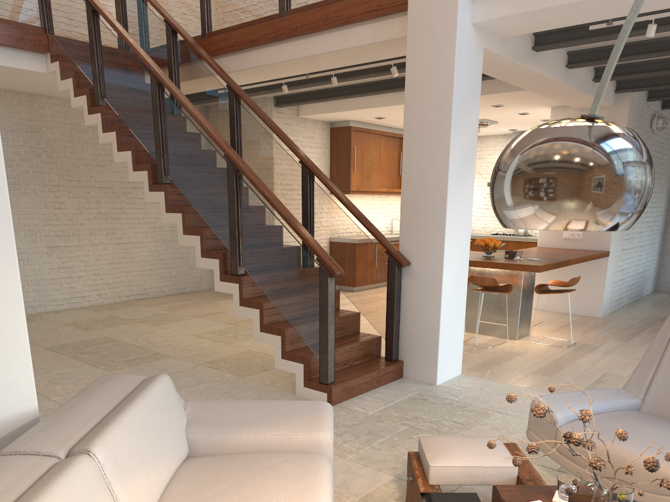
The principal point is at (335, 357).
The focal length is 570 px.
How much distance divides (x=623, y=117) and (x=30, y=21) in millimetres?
7027

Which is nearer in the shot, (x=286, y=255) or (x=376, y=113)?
(x=286, y=255)

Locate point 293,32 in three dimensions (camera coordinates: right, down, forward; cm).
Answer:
(-39, -308, 540)

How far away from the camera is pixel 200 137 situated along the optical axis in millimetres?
4877

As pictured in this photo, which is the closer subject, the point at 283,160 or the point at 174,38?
the point at 283,160

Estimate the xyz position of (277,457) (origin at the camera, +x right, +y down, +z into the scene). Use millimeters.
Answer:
(-259, 453, 2583)

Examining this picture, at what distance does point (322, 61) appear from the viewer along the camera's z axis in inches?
219

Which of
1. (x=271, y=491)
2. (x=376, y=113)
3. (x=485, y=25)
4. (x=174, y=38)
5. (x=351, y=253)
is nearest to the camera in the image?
(x=271, y=491)

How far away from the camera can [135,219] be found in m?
8.83

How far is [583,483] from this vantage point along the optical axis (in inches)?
128

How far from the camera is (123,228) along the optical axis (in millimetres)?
8702

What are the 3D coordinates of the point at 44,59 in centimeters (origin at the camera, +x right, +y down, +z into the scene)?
(-315, -322, 617)

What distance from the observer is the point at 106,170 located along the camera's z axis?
834cm

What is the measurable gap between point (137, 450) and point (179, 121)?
3.80 meters

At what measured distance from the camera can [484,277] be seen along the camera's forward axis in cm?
614

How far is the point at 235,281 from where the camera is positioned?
16.0ft

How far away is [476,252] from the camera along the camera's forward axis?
7.31 metres

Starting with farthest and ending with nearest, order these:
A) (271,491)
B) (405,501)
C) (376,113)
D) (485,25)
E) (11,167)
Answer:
1. (376,113)
2. (11,167)
3. (485,25)
4. (405,501)
5. (271,491)

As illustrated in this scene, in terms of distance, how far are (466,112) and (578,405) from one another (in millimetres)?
2640

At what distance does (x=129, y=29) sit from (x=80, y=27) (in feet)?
3.52

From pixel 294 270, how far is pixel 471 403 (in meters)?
1.76

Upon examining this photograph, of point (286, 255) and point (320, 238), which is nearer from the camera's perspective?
point (286, 255)

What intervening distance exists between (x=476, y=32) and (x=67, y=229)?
612 cm
